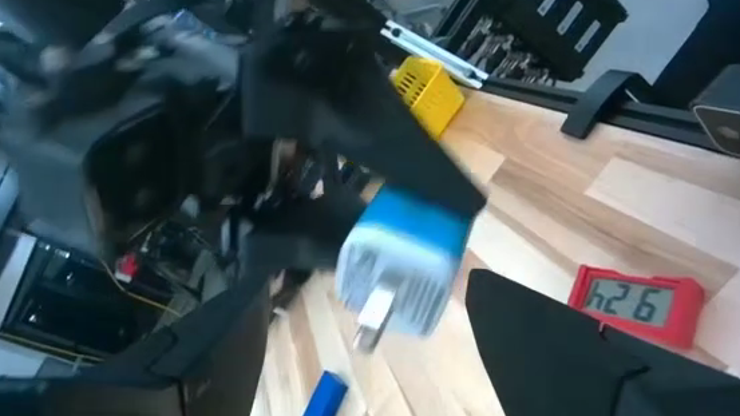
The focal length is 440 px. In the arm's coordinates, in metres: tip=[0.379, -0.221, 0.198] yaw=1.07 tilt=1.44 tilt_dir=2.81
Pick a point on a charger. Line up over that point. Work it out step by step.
Charger: at (402, 266)
Going straight down, the gripper lands: below the image
Error right in the image ≈ 0.004 m
Error up in the image ≈ 0.012 m
Image right, in the arm's axes = (cos(yaw), sin(yaw)) = (cos(1.07), sin(1.07)) = (0.480, 0.877)
Image up, in the arm's axes = (-sin(yaw), cos(yaw)) = (-0.877, 0.480)
Move = error right × image right + error up × image up = 0.004 × (0.480, 0.877) + 0.012 × (-0.877, 0.480) = (-0.009, 0.009) m
Goal = tip + move = (0.379, -0.221) + (-0.009, 0.009) = (0.370, -0.212) m
Length of the move = √((-0.009)² + 0.009²) = 0.013 m
Lined up before moving (within 0.02 m)? 0.013 < 0.02, so yes
